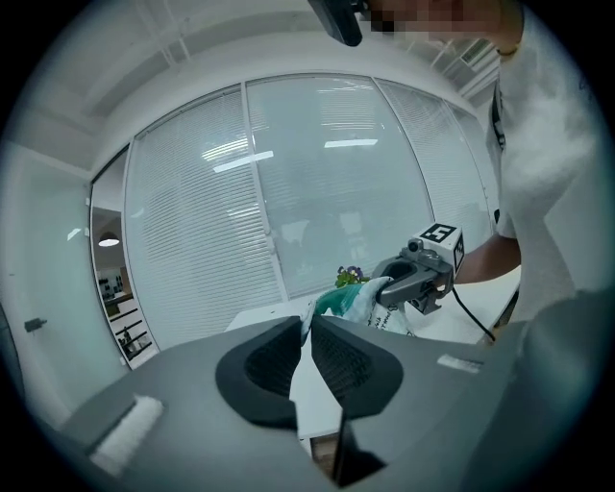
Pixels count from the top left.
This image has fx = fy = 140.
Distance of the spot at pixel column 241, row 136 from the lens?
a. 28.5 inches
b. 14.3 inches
a.

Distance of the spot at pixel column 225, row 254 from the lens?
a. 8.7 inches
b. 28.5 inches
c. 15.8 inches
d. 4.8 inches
b.

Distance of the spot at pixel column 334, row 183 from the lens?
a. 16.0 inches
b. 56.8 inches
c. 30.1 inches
c.

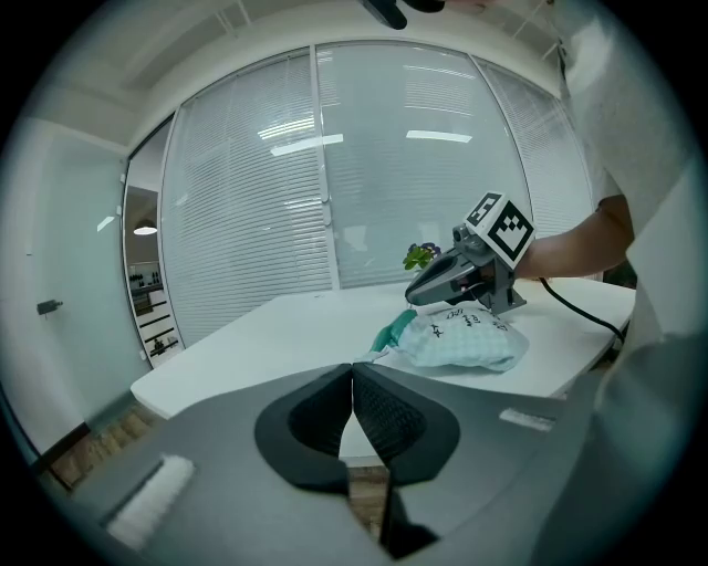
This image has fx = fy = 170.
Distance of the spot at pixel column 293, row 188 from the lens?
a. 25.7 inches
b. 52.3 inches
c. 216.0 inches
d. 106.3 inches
a.

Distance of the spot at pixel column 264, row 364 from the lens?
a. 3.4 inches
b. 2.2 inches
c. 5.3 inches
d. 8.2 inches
d.

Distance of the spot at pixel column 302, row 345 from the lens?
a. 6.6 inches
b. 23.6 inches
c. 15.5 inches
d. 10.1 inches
d.

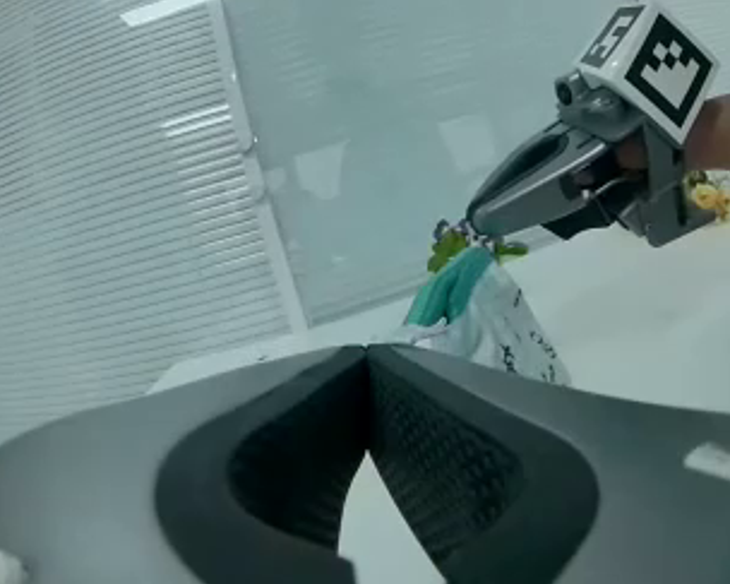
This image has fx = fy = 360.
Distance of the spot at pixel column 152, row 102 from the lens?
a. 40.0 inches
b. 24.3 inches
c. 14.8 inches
b.

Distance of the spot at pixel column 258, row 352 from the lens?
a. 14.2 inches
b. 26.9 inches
b.

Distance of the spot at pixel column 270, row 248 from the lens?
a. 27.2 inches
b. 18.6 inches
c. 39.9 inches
a.

